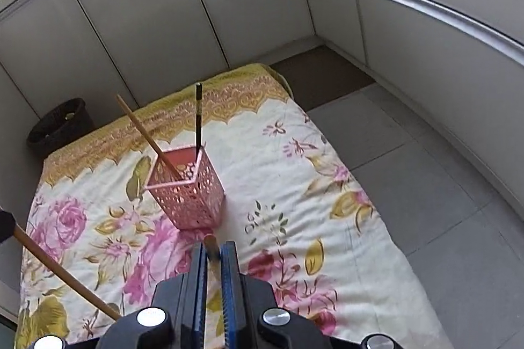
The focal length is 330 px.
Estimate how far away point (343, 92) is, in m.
1.086
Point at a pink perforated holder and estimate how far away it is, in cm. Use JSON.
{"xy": [191, 203], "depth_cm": 44.0}
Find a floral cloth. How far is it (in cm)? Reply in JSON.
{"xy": [305, 227], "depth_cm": 41.4}
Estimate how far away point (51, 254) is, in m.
0.551
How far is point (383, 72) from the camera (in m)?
0.902
